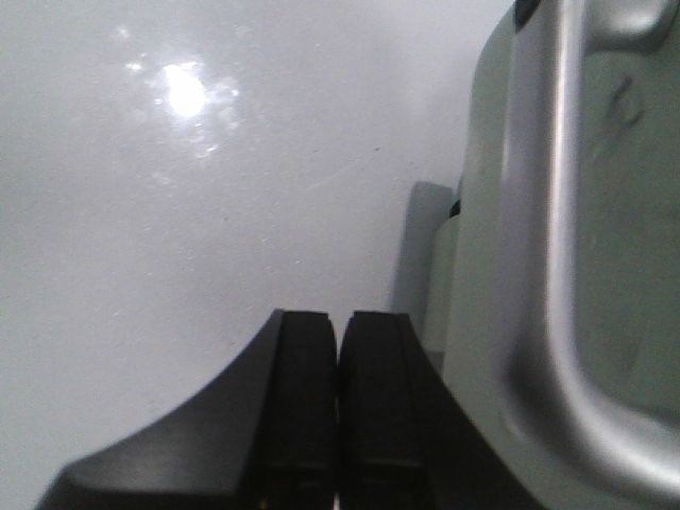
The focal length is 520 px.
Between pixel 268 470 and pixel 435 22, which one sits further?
pixel 435 22

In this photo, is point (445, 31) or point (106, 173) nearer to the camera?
point (106, 173)

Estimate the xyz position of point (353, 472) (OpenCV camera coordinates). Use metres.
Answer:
(0.002, 0.033, 0.072)

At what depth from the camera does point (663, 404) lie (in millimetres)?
156

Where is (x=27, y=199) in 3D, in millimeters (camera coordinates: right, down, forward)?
(-170, -18, 285)

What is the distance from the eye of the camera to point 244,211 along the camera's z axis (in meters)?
0.323

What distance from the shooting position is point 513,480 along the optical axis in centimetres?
6.8

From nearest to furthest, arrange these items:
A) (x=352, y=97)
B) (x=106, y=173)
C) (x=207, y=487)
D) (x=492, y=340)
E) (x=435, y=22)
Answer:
(x=207, y=487)
(x=492, y=340)
(x=106, y=173)
(x=352, y=97)
(x=435, y=22)

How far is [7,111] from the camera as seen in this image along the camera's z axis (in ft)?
0.960

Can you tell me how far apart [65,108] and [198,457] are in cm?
29.3

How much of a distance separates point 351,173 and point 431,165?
6.4 centimetres

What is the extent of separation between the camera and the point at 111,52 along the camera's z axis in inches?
12.59

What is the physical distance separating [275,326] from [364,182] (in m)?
0.257

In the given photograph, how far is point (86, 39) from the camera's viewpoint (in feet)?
1.039

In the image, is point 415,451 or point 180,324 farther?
point 180,324

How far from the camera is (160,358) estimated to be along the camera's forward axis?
288mm

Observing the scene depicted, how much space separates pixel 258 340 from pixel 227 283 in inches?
8.53

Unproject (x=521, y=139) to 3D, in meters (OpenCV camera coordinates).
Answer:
(0.050, -0.025, 0.145)

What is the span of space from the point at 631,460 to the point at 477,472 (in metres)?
0.062

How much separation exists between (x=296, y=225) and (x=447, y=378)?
143mm

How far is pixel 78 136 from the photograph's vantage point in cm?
30.2

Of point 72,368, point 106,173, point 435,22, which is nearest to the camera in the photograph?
point 72,368

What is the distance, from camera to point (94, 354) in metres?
0.278
